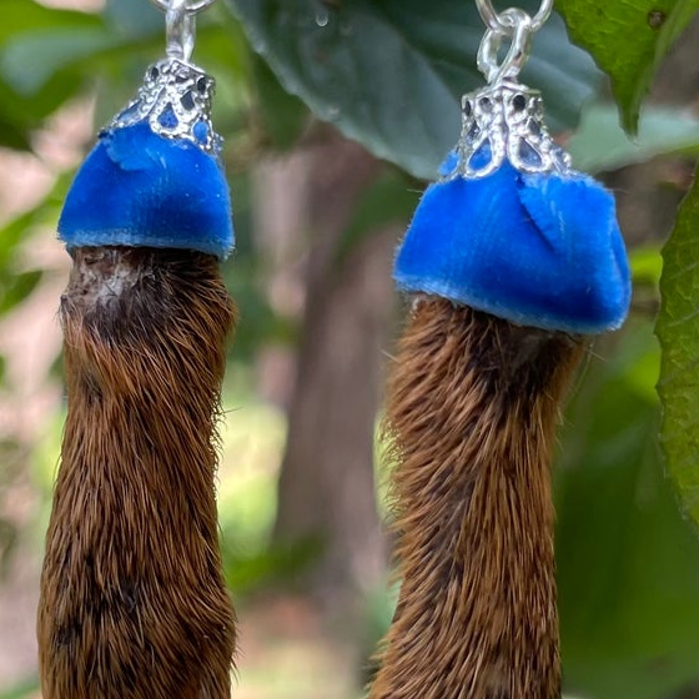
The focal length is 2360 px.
So how long's the blue velvet cuff near x=522, y=249?
Answer:
Around 1.3 centimetres, longest side.
